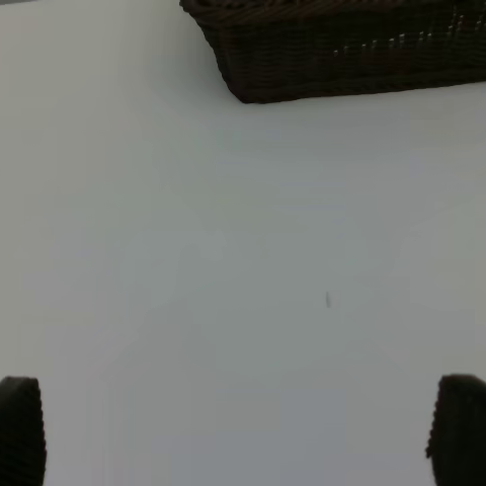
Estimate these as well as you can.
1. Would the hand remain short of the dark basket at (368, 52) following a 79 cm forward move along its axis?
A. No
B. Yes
A
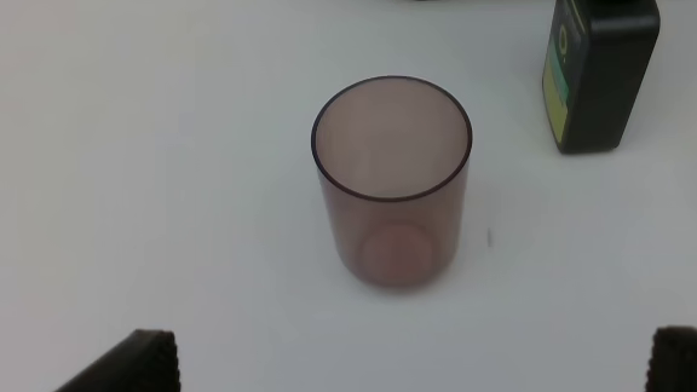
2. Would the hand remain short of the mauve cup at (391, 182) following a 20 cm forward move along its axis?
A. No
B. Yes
B
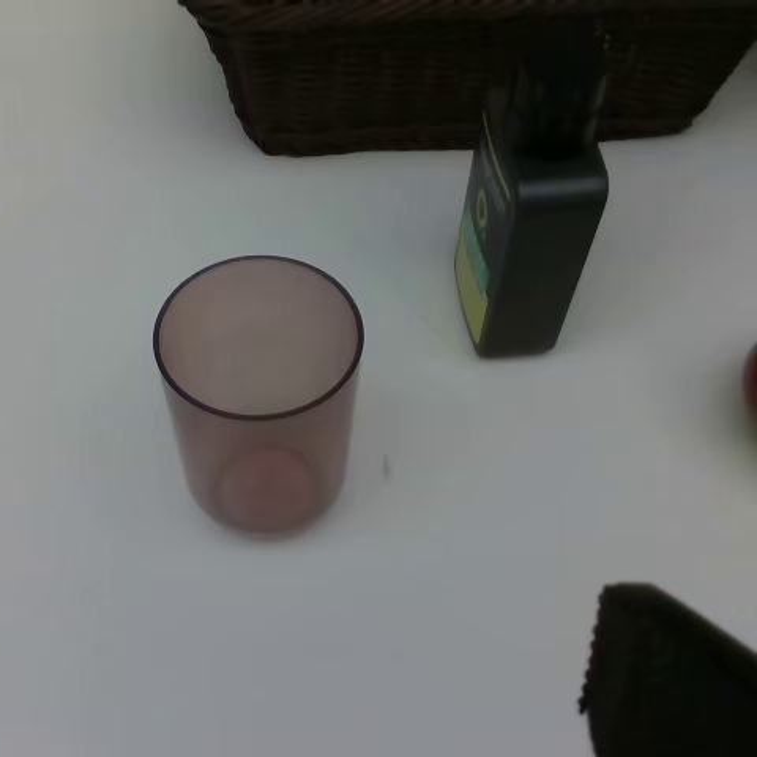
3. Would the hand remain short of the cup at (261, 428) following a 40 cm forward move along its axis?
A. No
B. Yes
A
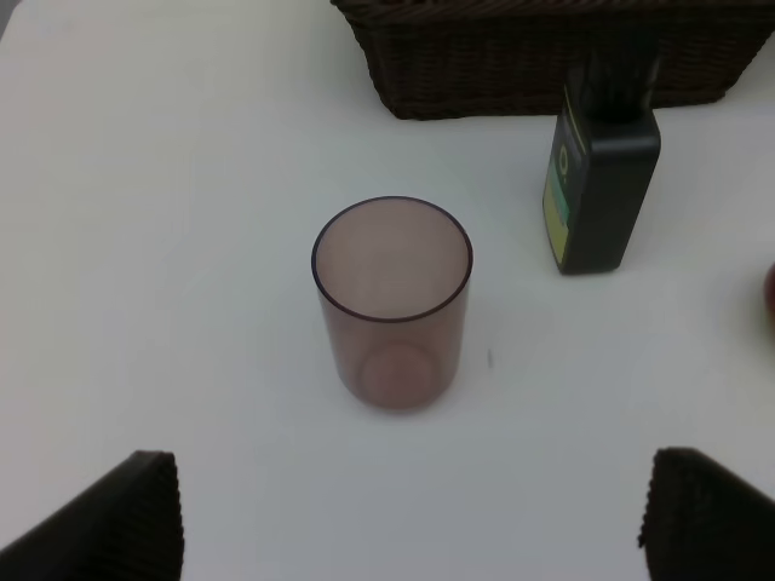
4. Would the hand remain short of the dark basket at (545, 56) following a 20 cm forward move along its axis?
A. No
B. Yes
B
